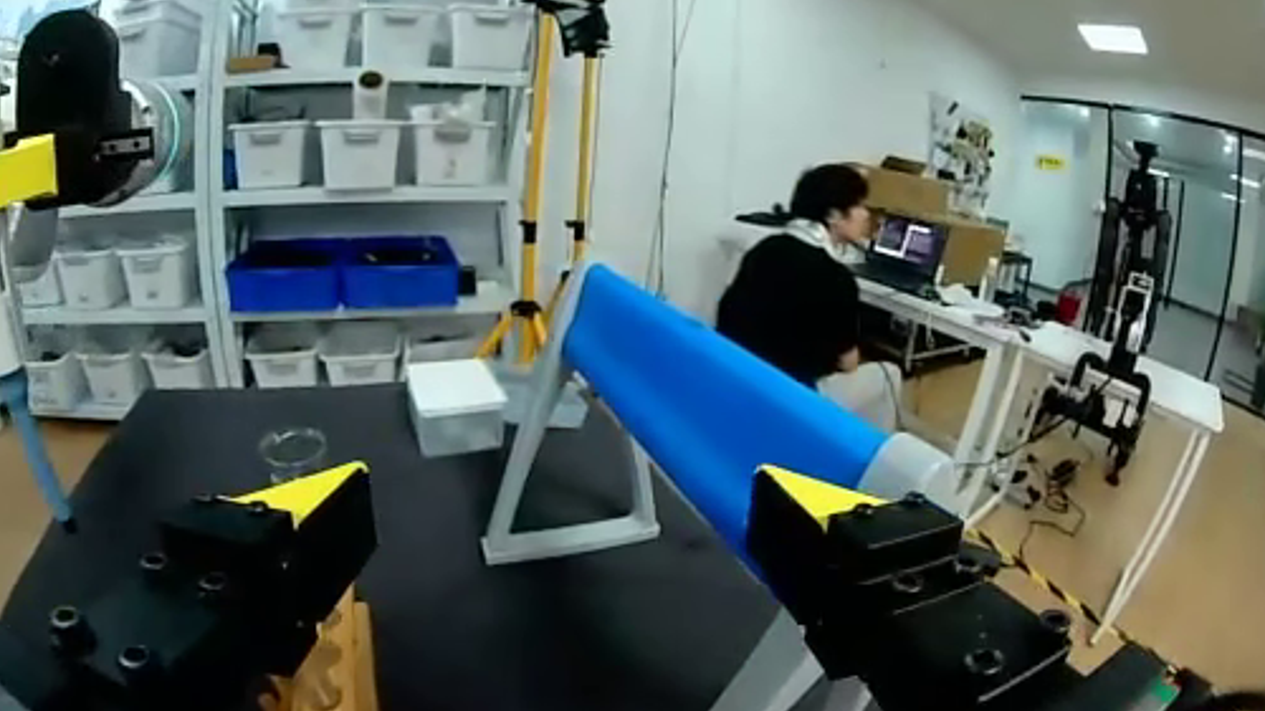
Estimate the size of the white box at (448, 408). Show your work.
Actual size ≈ 10.6 cm
Opposite edges: (412, 412), (505, 402)
Apparent size = √((505 - 412)² + (412 - 402)²) = 94 px
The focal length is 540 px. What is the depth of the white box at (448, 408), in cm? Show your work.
Distance = focal length × actual size / apparent size = 540 × 10.6 / 94 = 60.9 cm
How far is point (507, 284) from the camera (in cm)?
235.4
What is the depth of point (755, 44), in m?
2.662
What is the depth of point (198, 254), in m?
1.712
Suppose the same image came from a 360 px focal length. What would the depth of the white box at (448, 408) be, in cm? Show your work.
Distance = focal length × actual size / apparent size = 360 × 10.6 / 94 = 40.6 cm
